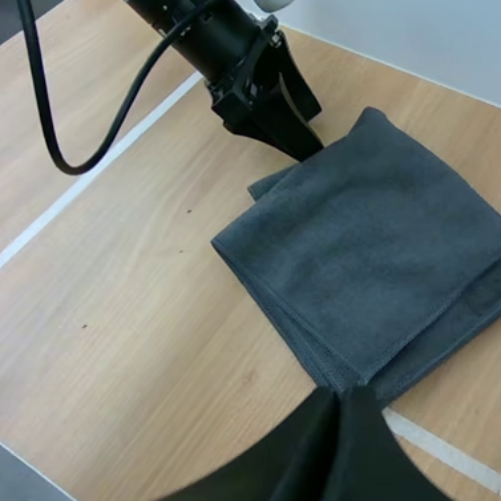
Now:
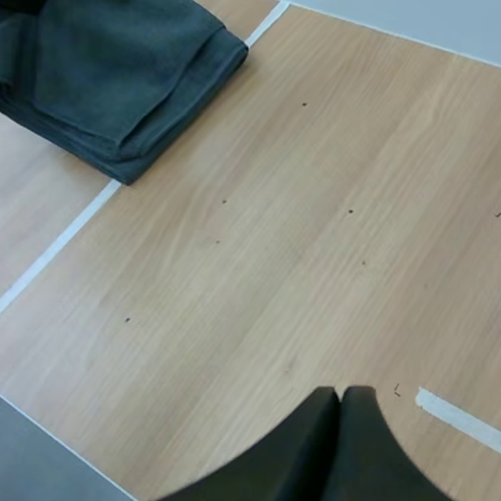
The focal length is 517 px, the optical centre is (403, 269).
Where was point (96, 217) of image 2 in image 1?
[55, 221]
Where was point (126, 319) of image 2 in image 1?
[83, 326]
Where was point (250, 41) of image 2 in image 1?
hidden
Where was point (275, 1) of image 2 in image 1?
hidden
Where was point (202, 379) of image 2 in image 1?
[160, 388]
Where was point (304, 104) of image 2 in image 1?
hidden
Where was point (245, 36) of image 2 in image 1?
hidden
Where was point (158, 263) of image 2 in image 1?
[119, 271]
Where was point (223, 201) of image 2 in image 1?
[188, 211]
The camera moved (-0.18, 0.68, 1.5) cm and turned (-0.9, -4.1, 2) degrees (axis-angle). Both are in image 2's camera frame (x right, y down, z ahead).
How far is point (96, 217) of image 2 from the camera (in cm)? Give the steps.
Same point in image 1: (55, 221)
Lens distortion: small
Corrected for the turn = (55, 221) rotated by (0.9, 4.1, -2) degrees = (104, 226)
Shift in y = 226 - 217 = 9 px, too small to triangulate
Depth ~ 44.1 cm
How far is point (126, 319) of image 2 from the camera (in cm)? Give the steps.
Same point in image 1: (83, 326)
Lens distortion: small
Corrected for the turn = (83, 326) rotated by (0.9, 4.1, -2) degrees = (134, 326)
Shift in x = 134 - 126 = 8 px, too small to triangulate
Depth ~ 39.1 cm
